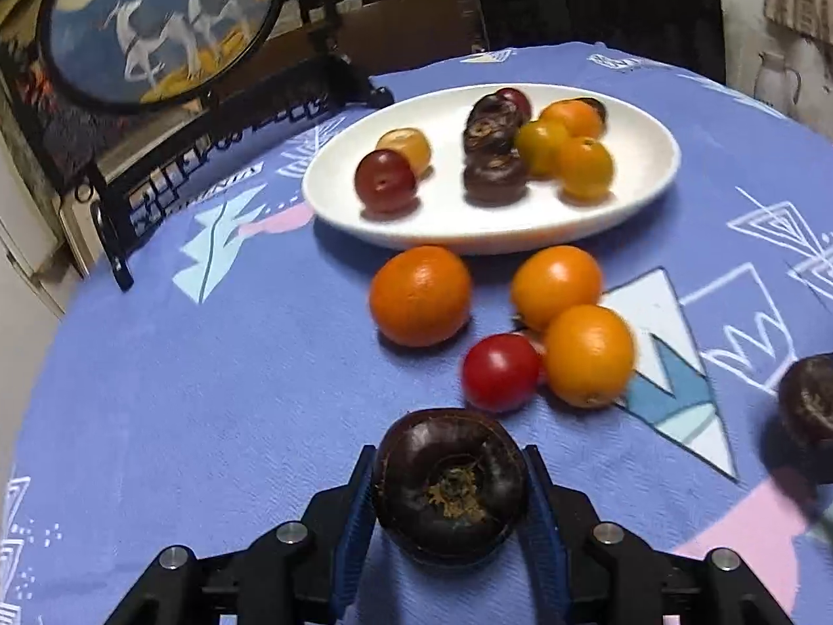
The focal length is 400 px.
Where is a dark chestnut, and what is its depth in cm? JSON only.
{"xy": [448, 472], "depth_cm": 9.9}
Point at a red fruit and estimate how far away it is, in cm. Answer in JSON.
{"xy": [503, 366], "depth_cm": 13.9}
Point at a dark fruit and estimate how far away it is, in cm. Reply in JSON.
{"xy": [495, 178], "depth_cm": 21.5}
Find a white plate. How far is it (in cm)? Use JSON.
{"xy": [645, 152], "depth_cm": 22.9}
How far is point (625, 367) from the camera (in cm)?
13.0
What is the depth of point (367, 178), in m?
0.214
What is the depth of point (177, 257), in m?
0.301
